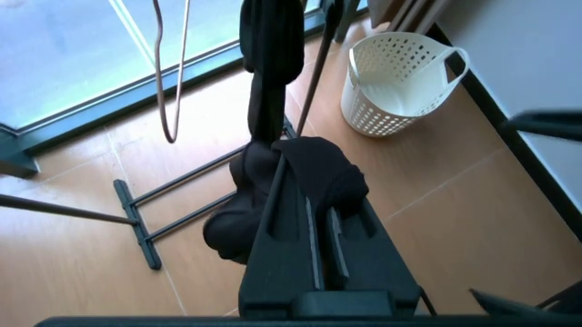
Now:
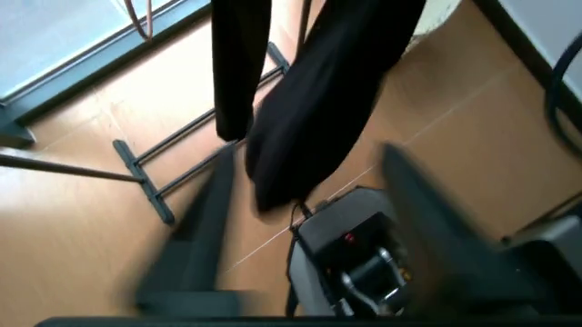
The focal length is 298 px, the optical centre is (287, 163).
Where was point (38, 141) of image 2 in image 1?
[42, 172]
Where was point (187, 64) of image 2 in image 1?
[197, 116]
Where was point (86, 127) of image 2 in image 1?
[91, 164]
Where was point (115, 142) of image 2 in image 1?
[115, 181]
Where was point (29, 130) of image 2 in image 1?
[35, 161]
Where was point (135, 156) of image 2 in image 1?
[133, 198]
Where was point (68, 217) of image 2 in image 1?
[54, 252]
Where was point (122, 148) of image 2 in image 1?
[121, 188]
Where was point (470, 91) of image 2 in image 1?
[460, 169]
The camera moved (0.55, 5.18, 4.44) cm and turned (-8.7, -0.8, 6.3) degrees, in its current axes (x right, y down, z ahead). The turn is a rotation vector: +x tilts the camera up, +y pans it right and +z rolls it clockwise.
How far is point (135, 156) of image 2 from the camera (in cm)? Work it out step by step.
In image 1: (133, 198)
Lens distortion: small
With the camera's turn undone = (133, 198) rotated by (8.7, 0.8, -6.3) degrees = (142, 169)
Parallax in y = 169 - 156 = 13 px
Pixels from centre = 169 - 163 = 6 px
Depth = (focal length * move down - pixels from centre * move ahead) / parallax = (298 * 5.18 - 6 * 4.44) / 13 = (1543.64 - 26.64) / 13 = 1517 / 13 = 116.7 cm
